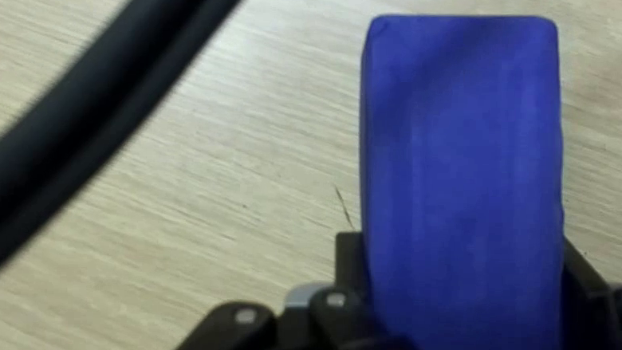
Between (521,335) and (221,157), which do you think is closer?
(521,335)

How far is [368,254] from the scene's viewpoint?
14.3 centimetres

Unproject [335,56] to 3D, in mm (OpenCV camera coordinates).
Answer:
(12, -58, 289)

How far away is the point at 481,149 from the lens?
0.140m

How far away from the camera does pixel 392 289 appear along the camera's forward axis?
141 millimetres

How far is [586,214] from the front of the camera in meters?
0.275

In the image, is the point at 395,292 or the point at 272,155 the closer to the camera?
the point at 395,292

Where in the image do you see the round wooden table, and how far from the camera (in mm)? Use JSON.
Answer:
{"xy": [207, 249], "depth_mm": 308}

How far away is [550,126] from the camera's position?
141 mm

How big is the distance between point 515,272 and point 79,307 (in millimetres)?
260

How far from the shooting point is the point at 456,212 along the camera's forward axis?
0.460ft

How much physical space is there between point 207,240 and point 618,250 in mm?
205

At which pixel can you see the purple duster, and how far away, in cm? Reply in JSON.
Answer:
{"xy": [463, 194], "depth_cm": 14.0}

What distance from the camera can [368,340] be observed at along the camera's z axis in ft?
0.335

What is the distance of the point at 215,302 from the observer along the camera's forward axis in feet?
1.015

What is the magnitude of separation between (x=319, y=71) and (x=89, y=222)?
147 mm

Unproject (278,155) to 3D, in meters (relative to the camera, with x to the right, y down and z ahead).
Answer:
(-0.016, -0.010, 0.298)

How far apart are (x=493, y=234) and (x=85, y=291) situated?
0.252m

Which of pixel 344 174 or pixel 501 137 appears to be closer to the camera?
pixel 501 137
